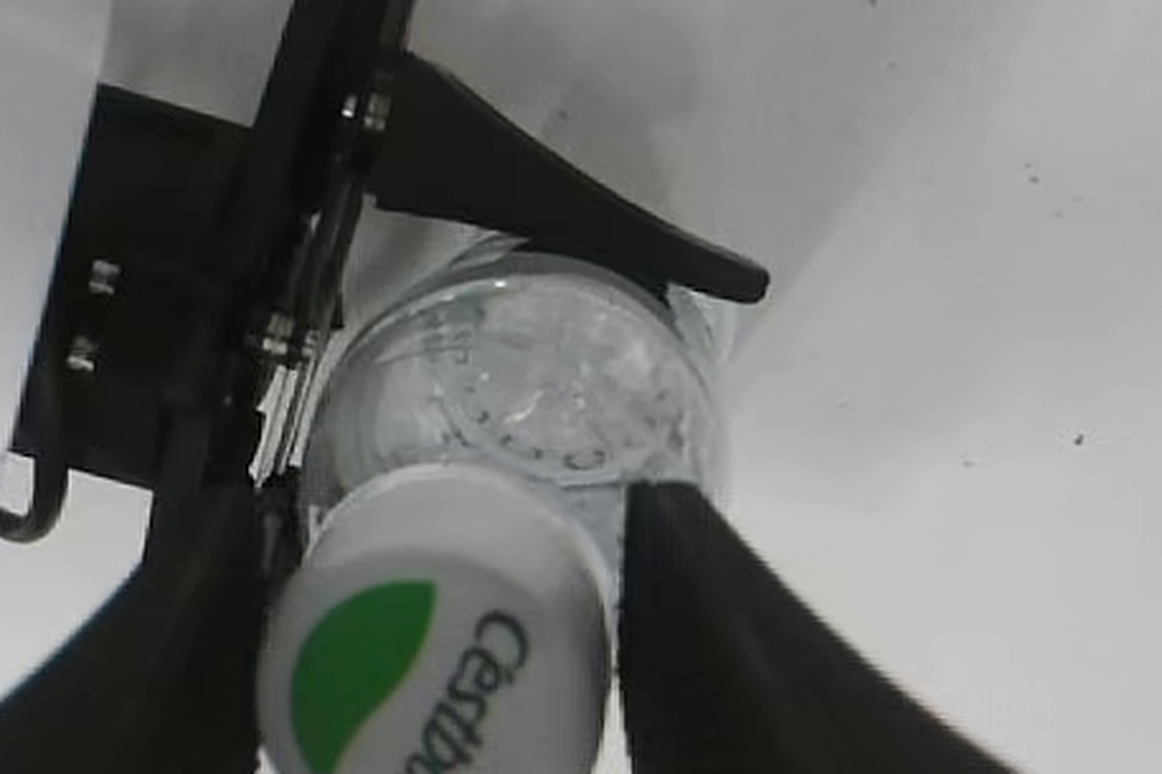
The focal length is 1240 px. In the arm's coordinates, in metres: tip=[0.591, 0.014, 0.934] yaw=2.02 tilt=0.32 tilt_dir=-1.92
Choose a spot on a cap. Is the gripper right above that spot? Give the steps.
Cap: at (435, 696)
Where the gripper would land: (448, 579)
Gap right in the picture ≈ 0.001 m
Gap up in the picture ≈ -0.007 m
Picture right, in the arm's axes = (cos(yaw), sin(yaw)) = (cos(2.02), sin(2.02)) = (-0.434, 0.901)
Picture up, in the arm's axes = (-sin(yaw), cos(yaw)) = (-0.901, -0.434)
Move = gap right × picture right + gap up × picture up = 0.001 × (-0.434, 0.901) + (-0.007) × (-0.901, -0.434) = (0.006, 0.004) m
Goal = tip + move = (0.591, 0.014) + (0.006, 0.004) = (0.597, 0.018) m
Length of the move = √(0.006² + 0.004²) = 0.007 m
Lined up (within 0.02 m)? 0.007 < 0.02, so yes
